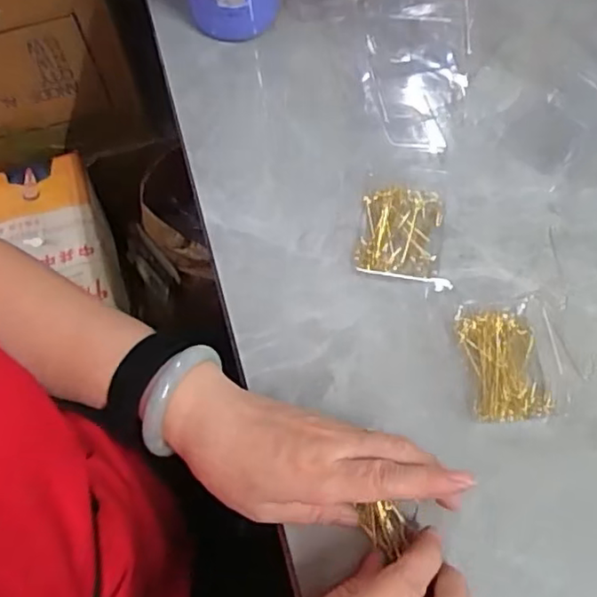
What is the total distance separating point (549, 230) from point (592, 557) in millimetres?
214

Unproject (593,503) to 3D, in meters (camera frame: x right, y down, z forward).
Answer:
(0.175, 0.122, 0.364)

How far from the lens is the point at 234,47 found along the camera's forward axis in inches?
19.94

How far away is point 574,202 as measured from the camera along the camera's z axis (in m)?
0.443

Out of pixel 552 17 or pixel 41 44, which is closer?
pixel 552 17

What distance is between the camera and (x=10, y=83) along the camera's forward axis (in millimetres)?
730

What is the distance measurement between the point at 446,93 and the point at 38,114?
547 millimetres

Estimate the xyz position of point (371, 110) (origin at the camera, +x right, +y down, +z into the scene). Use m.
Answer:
(0.057, -0.145, 0.471)

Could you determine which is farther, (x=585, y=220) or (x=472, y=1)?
(x=472, y=1)

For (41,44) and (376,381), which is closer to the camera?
(376,381)

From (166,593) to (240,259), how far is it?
0.244 meters

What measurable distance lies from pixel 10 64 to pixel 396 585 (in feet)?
2.277

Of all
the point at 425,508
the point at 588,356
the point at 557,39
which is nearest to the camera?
the point at 425,508

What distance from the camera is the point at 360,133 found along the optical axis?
464mm

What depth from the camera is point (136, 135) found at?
85.3cm

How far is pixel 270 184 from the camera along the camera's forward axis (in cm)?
45.1

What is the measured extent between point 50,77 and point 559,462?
68.6 cm

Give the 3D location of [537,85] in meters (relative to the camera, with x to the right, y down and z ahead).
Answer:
(0.189, -0.168, 0.483)

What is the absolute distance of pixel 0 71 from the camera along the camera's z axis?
2.340 ft

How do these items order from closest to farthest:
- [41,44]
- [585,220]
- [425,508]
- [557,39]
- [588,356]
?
[425,508], [588,356], [585,220], [557,39], [41,44]

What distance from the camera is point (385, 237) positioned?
424 mm

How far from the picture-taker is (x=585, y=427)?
0.380 m

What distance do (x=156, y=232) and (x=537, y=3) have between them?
486 mm
